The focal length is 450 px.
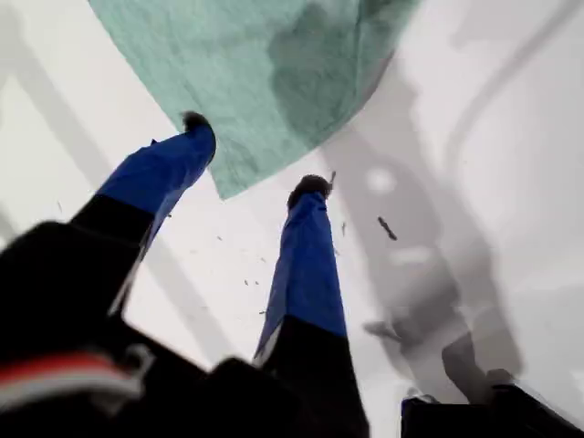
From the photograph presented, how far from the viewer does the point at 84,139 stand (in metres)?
0.304

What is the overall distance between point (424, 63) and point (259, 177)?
10.8 cm

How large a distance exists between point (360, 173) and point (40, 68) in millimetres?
217

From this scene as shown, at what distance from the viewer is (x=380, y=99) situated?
21.5 centimetres

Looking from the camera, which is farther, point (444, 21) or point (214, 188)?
point (214, 188)

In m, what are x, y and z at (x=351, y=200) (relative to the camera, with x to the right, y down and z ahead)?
(0.035, -0.010, 0.246)

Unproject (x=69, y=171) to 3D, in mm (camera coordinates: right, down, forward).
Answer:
(-158, -35, 326)

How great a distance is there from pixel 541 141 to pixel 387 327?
139 millimetres

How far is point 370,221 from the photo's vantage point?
0.249 meters

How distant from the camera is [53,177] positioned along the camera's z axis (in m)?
0.336

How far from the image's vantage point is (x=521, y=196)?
0.692ft

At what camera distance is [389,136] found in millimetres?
222

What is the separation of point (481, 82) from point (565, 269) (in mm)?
101

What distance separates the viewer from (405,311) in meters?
0.268

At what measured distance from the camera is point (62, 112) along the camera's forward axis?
301 mm

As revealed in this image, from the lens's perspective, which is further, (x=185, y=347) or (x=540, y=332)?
(x=185, y=347)

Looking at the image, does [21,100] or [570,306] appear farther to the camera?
[21,100]

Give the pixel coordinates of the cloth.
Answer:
(265, 82)
